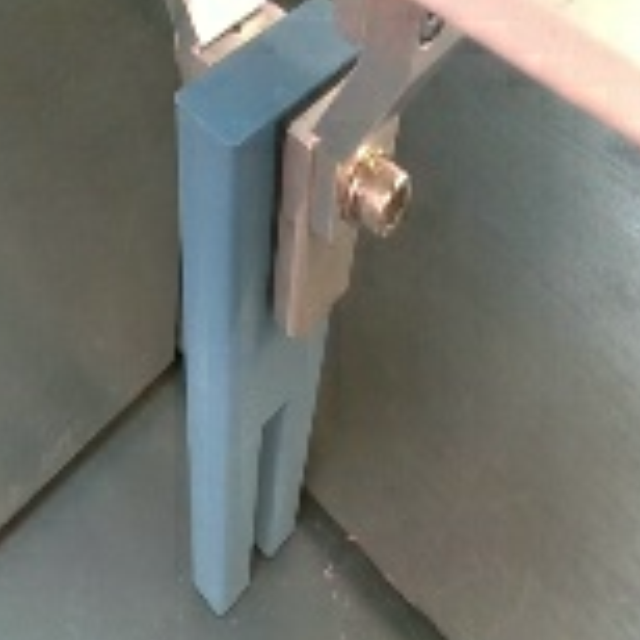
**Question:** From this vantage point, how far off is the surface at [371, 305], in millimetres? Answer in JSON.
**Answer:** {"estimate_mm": 238}

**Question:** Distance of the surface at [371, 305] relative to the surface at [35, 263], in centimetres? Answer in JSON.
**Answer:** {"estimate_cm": 12.3}

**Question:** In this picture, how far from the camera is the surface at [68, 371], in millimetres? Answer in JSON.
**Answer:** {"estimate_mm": 236}

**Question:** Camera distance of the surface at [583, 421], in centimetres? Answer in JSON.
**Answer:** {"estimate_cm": 21.1}

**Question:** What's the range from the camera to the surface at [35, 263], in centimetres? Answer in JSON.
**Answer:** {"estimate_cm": 22.9}

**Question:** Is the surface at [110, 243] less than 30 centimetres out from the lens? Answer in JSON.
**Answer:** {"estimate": true}

